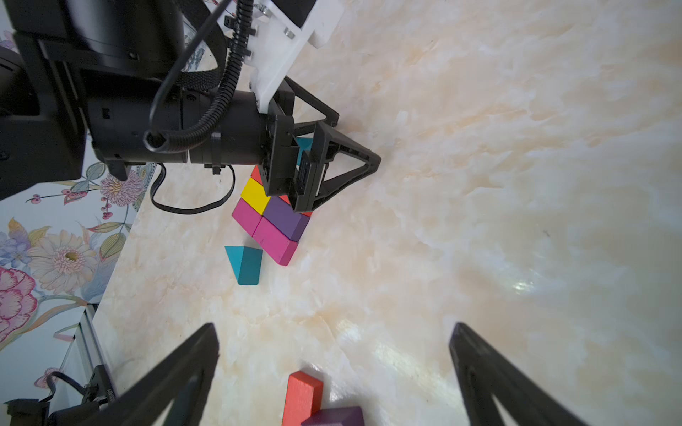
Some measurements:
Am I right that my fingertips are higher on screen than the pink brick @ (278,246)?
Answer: No
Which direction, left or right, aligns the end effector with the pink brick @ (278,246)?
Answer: Left
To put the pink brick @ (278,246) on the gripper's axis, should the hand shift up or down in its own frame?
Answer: Down
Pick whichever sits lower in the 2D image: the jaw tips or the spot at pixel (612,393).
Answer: The spot at pixel (612,393)
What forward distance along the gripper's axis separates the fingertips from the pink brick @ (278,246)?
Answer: Roughly 6.4 in
